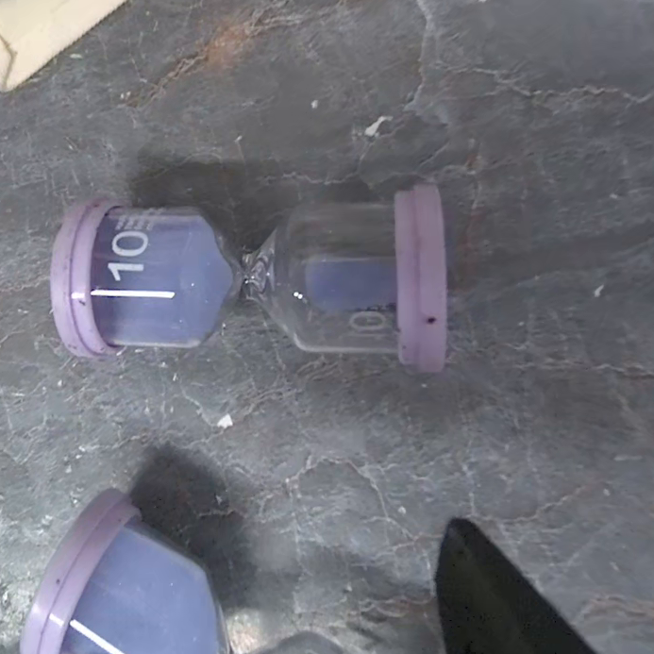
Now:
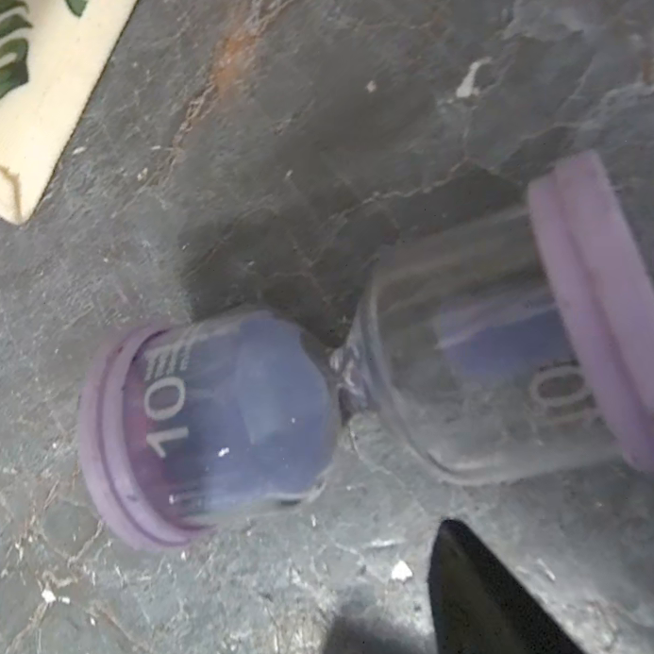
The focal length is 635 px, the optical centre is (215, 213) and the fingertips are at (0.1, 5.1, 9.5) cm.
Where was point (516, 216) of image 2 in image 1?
[386, 209]
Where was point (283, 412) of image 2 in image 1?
[205, 280]
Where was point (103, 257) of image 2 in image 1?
[68, 144]
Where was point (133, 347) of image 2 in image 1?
[103, 209]
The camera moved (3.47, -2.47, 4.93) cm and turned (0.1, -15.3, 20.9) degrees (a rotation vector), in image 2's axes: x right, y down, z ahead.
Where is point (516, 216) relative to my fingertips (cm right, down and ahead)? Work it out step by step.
In image 1: (386, 209)
Lens distortion: small
Corrected for the turn = (386, 209) rotated by (-0.1, 15.3, -20.9) degrees = (568, 109)
Parallax in y = 109 - 216 = -107 px
Pixels from centre = 109 - 213 = -104 px
Depth = (focal length × move down - pixels from centre × move ahead) / parallax = (635 × (-2.47) - (-104) × 4.93) / (-107) = (-1568.45 - (-512.72)) / (-107) = -1055.73 / (-107) = 9.9 cm
Right of the camera = (x - centre x) × depth / focal length = (516 - 215) × 9.9 / 635 = 4.7 cm
Down from the camera = (y - centre y) × depth / focal length = (216 - 213) × 9.9 / 635 = 0.0 cm
From the fingertips = (right, down, depth) - fingertips = (4.7, 0.0, 9.9) - (0.1, 5.1, 9.5) = (4.6, -5.1, 0.4) cm
Is that point where the fingertips would close? no
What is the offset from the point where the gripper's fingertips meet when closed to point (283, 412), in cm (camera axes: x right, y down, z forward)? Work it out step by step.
In image 1: (205, 280)
Lens distortion: small
Corrected for the turn = (205, 280) rotated by (-0.1, 15.3, -20.9) degrees = (400, 251)
Parallax in y = 251 - 412 = -161 px
Pixels from centre = 251 - 213 = 38 px
Depth = (focal length × move down - pixels from centre × move ahead) / parallax = (635 × (-2.47) - 38 × 4.93) / (-161) = (-1568.45 - 187.34) / (-161) = -1755.79 / (-161) = 10.9 cm
Right of the camera ≈ 1.2 cm
Down from the camera ≈ 3.2 cm
From the fingertips = (right, down, depth) - fingertips = (1.2, 3.2, 10.9) - (0.1, 5.1, 9.5) = (1.1, -1.9, 1.4) cm
Is that point where the fingertips would close? no
